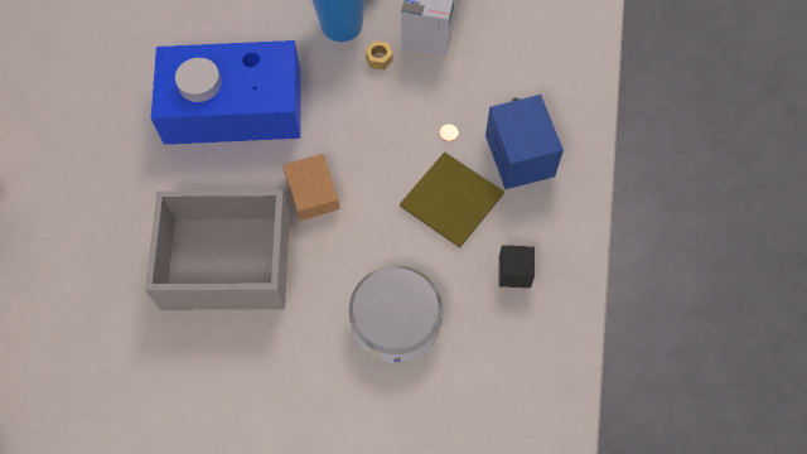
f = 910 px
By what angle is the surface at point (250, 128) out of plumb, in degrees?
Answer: 0
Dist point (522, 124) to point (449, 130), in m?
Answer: 0.089
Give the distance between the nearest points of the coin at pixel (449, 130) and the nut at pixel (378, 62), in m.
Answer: 0.093
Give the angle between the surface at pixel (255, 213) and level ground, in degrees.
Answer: 88
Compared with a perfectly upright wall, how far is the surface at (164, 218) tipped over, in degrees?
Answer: 2
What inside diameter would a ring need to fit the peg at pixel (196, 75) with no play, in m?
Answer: 0.042
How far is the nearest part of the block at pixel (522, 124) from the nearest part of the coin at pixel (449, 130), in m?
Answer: 0.028
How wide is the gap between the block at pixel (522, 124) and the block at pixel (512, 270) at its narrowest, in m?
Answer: 0.073
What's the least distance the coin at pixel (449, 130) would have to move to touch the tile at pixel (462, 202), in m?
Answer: 0.015
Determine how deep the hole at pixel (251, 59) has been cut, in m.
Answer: 0.015
